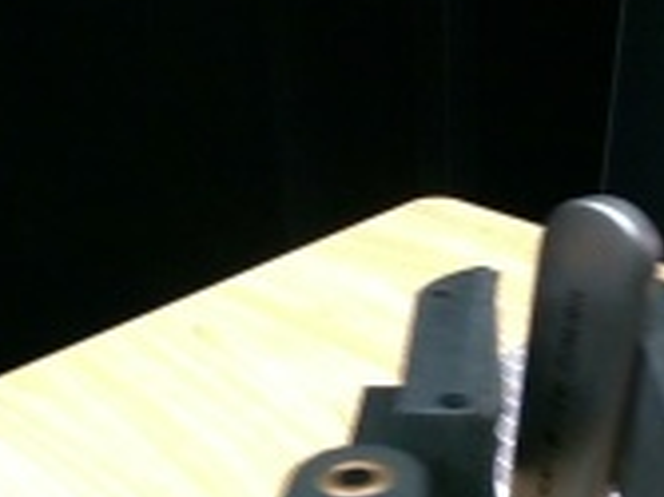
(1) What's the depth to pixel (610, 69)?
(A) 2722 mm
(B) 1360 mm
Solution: B
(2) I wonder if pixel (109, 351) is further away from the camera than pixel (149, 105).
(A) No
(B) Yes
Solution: A
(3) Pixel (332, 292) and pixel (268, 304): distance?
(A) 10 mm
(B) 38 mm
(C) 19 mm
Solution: B
